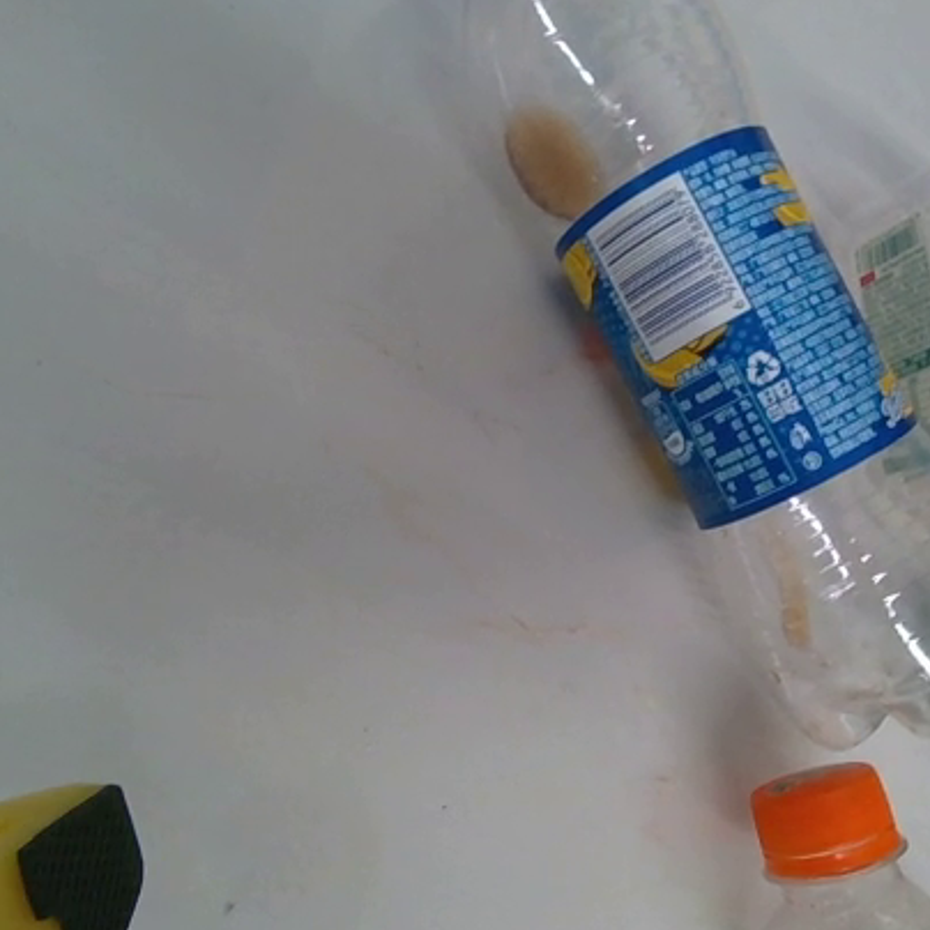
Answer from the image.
**Which is it in the photo: is the blue-and-yellow label to the left or to the right of the bottle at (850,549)?
Options: right | left**
left

**For grasp planning: is the width of the blue-and-yellow label less than 7 cm?
Options: Yes | No**
Yes

**Ignoring horizontal offset, is the blue-and-yellow label down or up from the bottle in the frame?
Options: down | up**
up

